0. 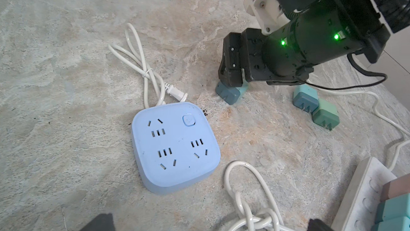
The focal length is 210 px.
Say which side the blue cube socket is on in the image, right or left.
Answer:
right
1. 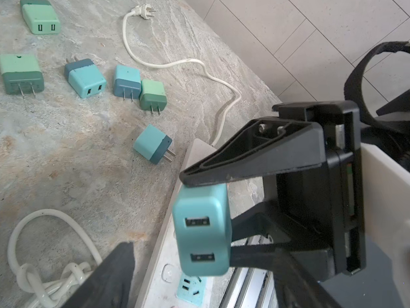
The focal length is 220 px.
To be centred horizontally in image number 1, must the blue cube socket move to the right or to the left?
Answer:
right
